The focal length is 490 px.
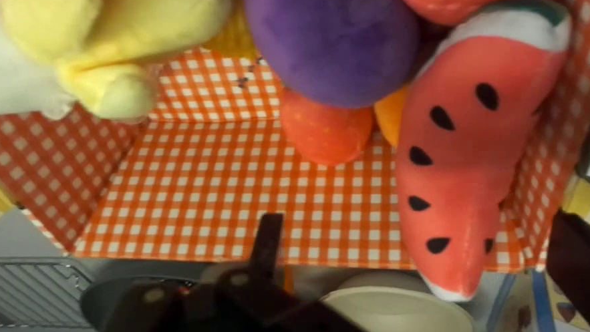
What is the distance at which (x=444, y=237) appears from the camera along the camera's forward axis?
205 mm

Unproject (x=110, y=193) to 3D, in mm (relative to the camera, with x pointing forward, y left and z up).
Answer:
(300, 110, -16)

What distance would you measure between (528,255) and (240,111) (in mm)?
184

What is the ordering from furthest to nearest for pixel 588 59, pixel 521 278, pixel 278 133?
pixel 521 278 → pixel 278 133 → pixel 588 59

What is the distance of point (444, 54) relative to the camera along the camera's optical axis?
0.178 meters

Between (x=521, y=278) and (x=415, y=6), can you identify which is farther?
(x=521, y=278)

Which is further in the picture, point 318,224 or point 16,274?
point 16,274

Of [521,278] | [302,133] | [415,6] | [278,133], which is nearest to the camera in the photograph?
[415,6]

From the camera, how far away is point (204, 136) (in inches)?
12.35

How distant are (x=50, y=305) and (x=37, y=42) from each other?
507mm

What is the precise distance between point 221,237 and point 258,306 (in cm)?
16.9

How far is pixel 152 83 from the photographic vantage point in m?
0.193

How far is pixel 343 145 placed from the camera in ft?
0.820

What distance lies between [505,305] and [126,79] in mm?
349

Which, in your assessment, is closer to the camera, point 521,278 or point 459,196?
point 459,196

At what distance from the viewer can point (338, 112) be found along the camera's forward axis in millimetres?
240

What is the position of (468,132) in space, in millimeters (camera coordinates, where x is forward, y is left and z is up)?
(179, -65, 12)

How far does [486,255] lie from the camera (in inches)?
8.37

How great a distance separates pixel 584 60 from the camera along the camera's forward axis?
0.159m

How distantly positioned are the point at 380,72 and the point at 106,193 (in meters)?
0.190

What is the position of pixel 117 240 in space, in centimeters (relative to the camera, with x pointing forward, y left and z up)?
(28.2, 10.0, -4.2)

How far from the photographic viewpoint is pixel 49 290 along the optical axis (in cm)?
55.6

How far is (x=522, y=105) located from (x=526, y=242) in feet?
0.301
